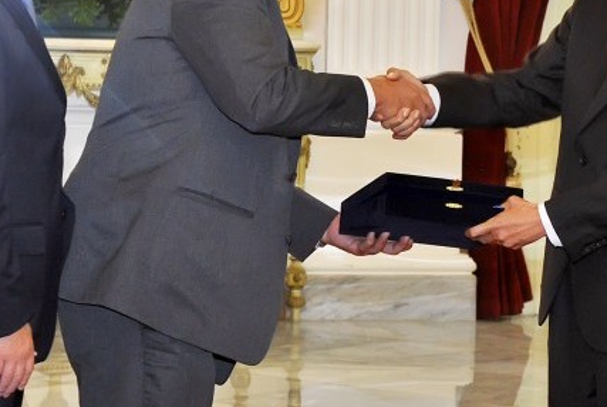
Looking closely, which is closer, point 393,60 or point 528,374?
point 528,374

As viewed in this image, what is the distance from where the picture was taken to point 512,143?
8.31 meters

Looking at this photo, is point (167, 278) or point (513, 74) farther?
point (513, 74)

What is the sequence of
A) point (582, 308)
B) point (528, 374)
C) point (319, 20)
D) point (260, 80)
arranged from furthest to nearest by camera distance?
point (319, 20), point (528, 374), point (582, 308), point (260, 80)

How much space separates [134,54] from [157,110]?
4.9 inches

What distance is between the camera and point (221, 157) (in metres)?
2.94

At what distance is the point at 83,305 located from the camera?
9.78 feet

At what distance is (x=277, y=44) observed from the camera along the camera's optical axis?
2942mm

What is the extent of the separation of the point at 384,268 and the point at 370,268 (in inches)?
2.8

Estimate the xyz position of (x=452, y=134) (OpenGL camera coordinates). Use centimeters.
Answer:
(76, 35, -797)

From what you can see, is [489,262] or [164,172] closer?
[164,172]

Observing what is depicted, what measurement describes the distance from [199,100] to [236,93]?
11 centimetres

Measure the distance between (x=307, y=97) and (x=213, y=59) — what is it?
20 cm

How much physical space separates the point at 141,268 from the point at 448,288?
5.08 m

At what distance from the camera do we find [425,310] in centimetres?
787

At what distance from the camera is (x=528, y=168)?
8.57 metres

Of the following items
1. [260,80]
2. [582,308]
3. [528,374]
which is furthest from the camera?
[528,374]

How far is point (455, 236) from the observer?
11.7 feet

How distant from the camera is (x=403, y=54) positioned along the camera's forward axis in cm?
798

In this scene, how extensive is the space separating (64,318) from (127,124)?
1.31ft

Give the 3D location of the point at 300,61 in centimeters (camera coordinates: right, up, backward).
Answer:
(-1, 68, -756)

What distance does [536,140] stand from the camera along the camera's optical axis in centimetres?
853

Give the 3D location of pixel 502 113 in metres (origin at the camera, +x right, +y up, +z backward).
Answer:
(0.49, 0.22, -3.88)
